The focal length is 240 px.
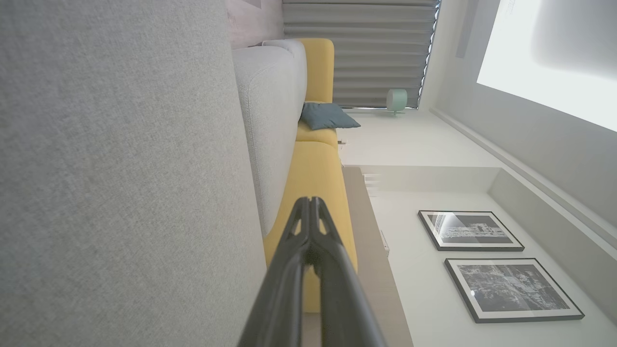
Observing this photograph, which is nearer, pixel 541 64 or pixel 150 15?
pixel 150 15

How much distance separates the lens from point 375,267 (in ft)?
3.915

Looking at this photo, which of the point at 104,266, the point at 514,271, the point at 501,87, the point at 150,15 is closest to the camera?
the point at 104,266

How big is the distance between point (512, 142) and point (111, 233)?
3.011 m

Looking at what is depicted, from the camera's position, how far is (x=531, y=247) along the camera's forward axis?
1633mm

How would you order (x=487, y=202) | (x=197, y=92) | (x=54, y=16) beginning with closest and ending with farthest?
(x=54, y=16)
(x=197, y=92)
(x=487, y=202)

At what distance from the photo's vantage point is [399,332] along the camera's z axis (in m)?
0.924

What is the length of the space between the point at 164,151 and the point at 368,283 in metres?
1.121

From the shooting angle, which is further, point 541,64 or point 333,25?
point 333,25

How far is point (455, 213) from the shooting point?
191.5 centimetres

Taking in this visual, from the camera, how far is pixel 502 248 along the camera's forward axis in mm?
1590

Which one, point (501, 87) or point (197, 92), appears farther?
point (501, 87)

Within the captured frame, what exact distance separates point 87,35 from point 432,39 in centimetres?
412.9

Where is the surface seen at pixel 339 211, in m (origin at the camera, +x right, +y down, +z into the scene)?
(0.142, 0.125, 1.085)

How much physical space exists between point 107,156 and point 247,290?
1.089 ft

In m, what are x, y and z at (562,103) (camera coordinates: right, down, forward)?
(2.016, -0.639, 1.763)

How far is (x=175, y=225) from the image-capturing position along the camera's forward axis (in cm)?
20.8

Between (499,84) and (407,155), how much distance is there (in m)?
1.309

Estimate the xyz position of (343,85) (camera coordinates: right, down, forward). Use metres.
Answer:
(0.532, -1.509, 3.594)

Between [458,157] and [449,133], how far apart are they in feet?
2.444

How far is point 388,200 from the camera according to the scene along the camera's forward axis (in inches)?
83.64

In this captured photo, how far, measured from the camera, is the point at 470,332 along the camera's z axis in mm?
1150

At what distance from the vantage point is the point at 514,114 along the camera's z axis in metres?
2.235
